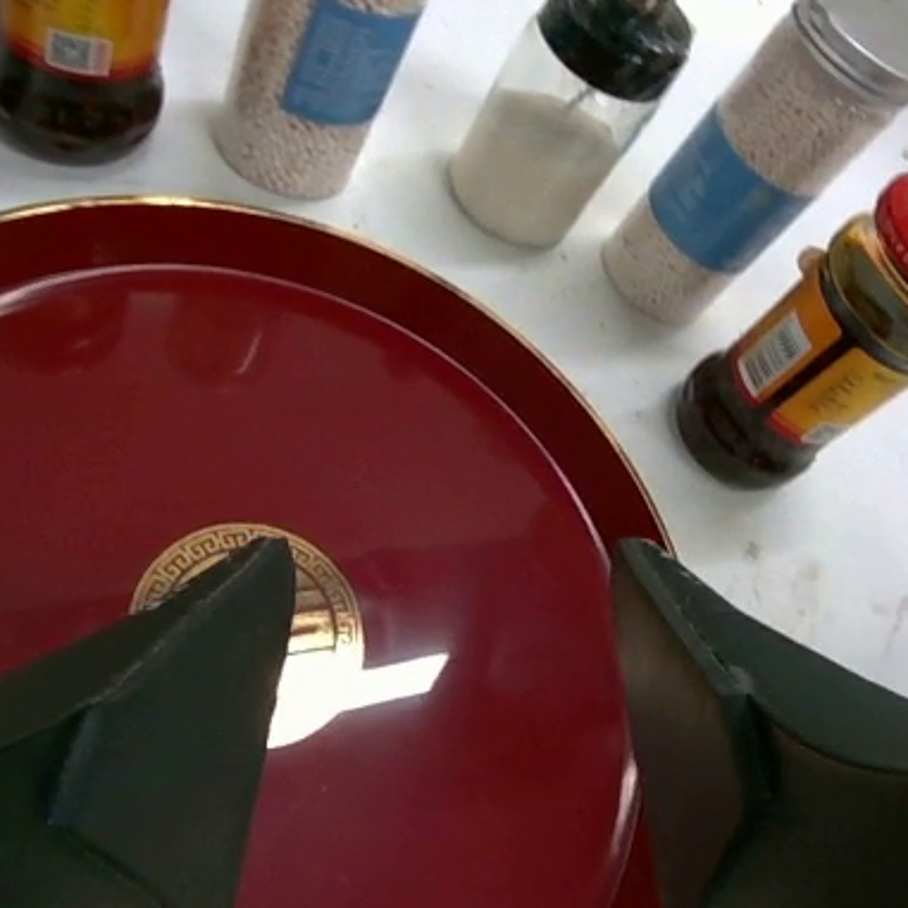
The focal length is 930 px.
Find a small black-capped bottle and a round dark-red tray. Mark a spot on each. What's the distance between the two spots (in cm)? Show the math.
Small black-capped bottle: pixel (594, 63), depth: about 34.9 cm
Round dark-red tray: pixel (5, 430), depth: about 27.9 cm
Difference in the image plane: about 23.3 cm
Depth difference = 34.9 - 27.9 = 7.0 cm
Total distance = sqrt(difference in the image plane^2 + depth difference^2) = sqrt(23.3^2 + 7.0^2) = 24.3 cm
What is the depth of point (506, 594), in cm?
32.6
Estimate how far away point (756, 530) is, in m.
0.40
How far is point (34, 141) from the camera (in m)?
0.33
